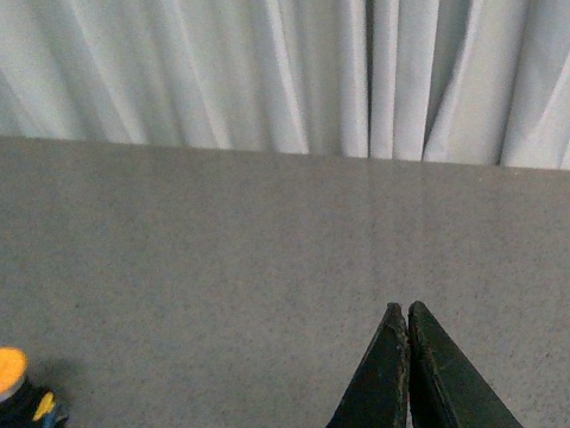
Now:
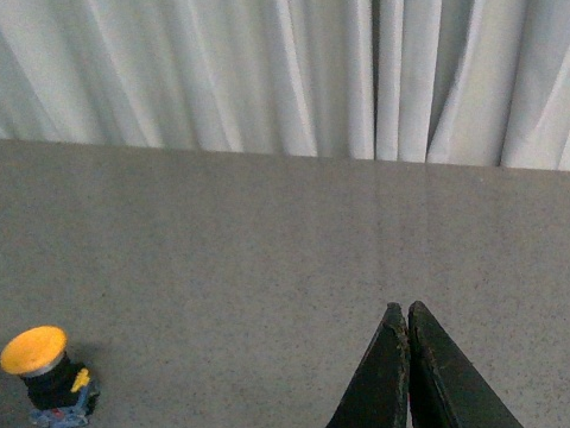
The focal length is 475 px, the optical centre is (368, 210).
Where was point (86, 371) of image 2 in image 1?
[50, 396]
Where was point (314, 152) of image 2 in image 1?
[305, 150]
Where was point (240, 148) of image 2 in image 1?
[228, 144]
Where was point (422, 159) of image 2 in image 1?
[418, 158]
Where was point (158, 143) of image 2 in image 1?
[141, 139]
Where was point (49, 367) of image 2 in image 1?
[7, 395]
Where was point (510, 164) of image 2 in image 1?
[510, 163]
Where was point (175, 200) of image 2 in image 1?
[158, 201]
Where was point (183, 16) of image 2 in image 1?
[166, 6]
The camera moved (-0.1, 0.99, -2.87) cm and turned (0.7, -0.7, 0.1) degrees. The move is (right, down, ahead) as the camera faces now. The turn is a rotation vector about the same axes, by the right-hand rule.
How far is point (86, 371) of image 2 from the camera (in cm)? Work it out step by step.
Match in image 1: (50, 396)
Lens distortion: small
Without the rotation = (50, 396) rotated by (-0.7, 0.7, -0.1) degrees = (57, 402)
Disparity in y = 402 - 371 = 31 px
Pixels from centre = 402 - 210 = 192 px
Depth = (focal length × move down - pixels from centre × move ahead) / disparity = (475 × 0.99 - 192 × (-2.87)) / 31 = (470.25 - (-551.04)) / 31 = 1021.29 / 31 = 32.9 cm
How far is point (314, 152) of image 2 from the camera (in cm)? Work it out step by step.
Match in image 1: (305, 150)
Lens distortion: small
Without the rotation = (305, 150) rotated by (-0.7, 0.7, -0.1) degrees = (311, 156)
Disparity in y = 156 - 152 = 4 px, too small to triangulate
Depth ≈ 70.7 cm
